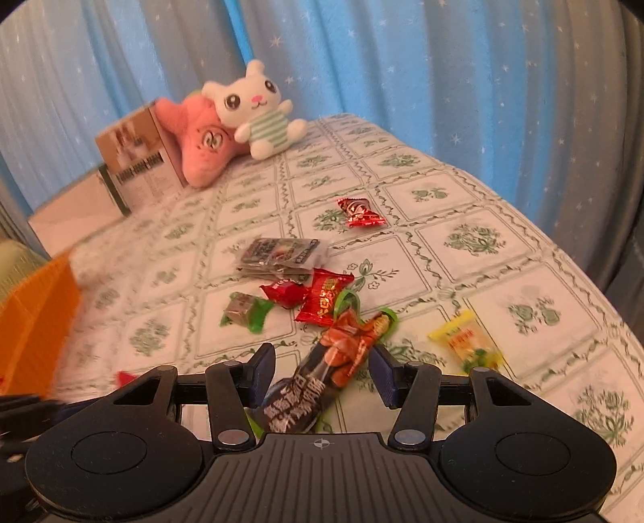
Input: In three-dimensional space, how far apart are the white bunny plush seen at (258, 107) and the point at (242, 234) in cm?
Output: around 26.4cm
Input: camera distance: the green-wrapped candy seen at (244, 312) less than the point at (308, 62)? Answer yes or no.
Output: yes
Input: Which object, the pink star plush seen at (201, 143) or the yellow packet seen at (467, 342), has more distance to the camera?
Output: the pink star plush
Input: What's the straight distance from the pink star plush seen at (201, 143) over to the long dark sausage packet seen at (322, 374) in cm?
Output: around 48.2cm
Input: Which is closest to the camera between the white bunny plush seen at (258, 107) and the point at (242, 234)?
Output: the point at (242, 234)
